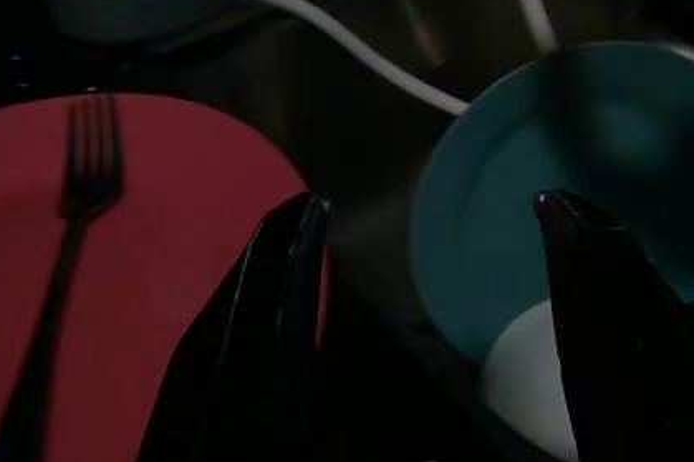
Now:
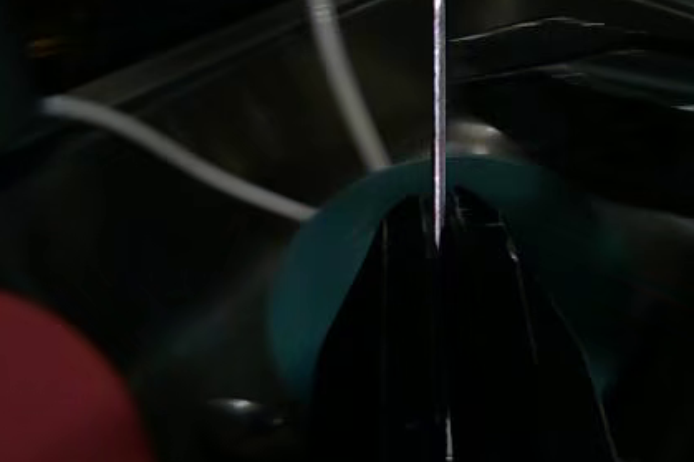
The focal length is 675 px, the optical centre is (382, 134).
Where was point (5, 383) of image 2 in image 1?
[204, 180]
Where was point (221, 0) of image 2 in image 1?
out of view
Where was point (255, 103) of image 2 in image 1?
[436, 7]
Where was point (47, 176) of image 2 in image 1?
[247, 54]
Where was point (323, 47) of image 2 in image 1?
out of view
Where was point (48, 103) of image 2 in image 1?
out of view
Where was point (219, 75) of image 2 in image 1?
out of view
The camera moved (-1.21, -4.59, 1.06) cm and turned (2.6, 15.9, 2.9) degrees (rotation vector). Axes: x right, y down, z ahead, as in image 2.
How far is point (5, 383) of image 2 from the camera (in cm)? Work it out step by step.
Same point in image 1: (204, 180)
Lens distortion: small
Without the rotation = (204, 180) rotated by (-2.6, -15.9, -2.9) degrees = (-16, 234)
Parallax in y = 234 - 383 = -149 px
Pixels from centre = 234 - 134 = 100 px
Depth = (focal length * move down - pixels from centre * move ahead) / parallax = (675 * (-4.59) - 100 * 1.06) / (-149) = (-3098.25 - 106) / (-149) = -3204.25 / (-149) = 21.5 cm
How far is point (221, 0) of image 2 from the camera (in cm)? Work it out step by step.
Same point in image 1: out of view, so can't triangulate
Depth by eye: about 45.9 cm
